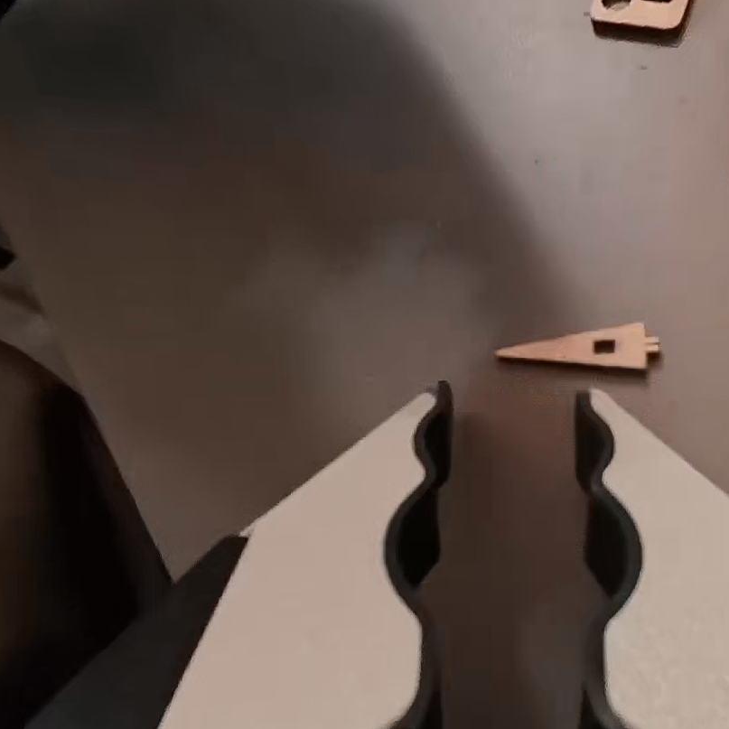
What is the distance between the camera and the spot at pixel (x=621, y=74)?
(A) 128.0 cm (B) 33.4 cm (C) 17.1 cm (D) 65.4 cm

C

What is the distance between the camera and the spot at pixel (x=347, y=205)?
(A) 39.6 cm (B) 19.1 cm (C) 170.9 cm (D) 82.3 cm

B

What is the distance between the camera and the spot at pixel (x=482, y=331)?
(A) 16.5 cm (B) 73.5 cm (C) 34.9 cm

A

